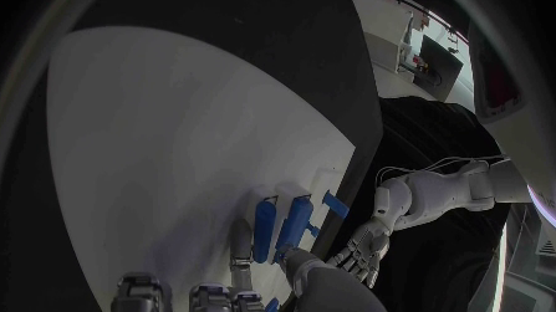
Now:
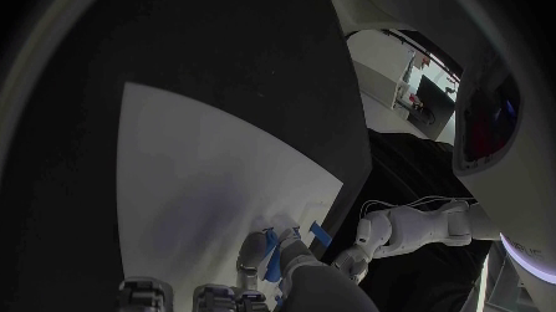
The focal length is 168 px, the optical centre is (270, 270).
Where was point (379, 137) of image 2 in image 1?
[387, 102]
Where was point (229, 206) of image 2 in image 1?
[219, 173]
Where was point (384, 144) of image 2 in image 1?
[392, 110]
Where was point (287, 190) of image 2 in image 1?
[294, 152]
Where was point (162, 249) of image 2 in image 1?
[134, 239]
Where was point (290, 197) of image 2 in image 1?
[298, 160]
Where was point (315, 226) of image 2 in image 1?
[329, 197]
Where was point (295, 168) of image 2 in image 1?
[301, 123]
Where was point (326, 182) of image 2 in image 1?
[337, 144]
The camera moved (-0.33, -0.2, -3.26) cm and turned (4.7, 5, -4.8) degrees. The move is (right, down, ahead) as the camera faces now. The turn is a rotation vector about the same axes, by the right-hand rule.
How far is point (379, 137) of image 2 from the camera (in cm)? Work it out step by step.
Match in image 1: (387, 102)
Lens distortion: too large to triangulate
Estimated depth ≈ 103.2 cm
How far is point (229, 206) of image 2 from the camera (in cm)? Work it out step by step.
Match in image 1: (219, 173)
Lens distortion: too large to triangulate
Estimated depth ≈ 12.5 cm
